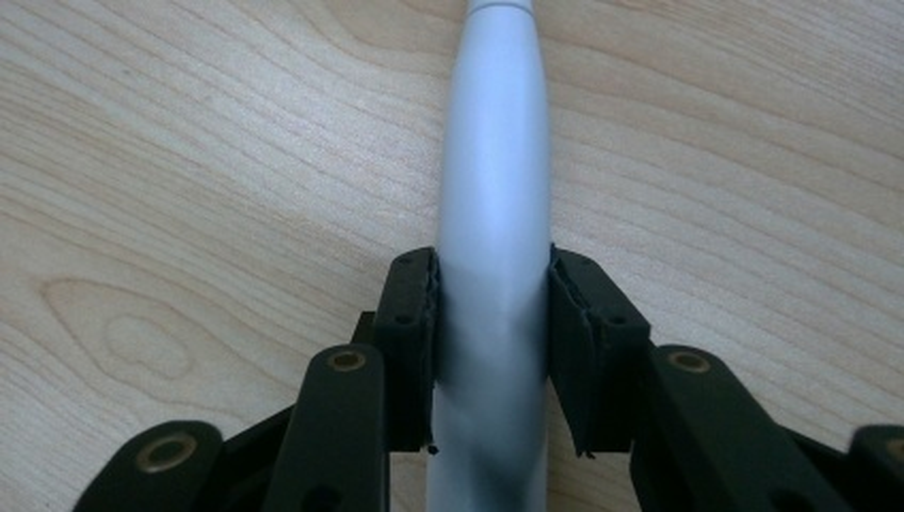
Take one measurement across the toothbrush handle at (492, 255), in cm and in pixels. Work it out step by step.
Physical size ≈ 2.1 cm
Opposite edges: (438, 255), (549, 256)
Size in the image = √((549 - 438)² + (256 - 255)²) = 111 px
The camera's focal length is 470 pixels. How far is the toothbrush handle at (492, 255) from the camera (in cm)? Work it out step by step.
Depth = focal length · physical size / size in the image = 470 · 2.1 / 111 = 8.9 cm
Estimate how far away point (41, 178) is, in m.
0.12
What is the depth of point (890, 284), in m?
0.11
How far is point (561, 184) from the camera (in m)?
0.12
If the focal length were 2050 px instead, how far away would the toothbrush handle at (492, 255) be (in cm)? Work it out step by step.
Depth = focal length · physical size / size in the image = 2050 · 2.1 / 111 = 38.8 cm
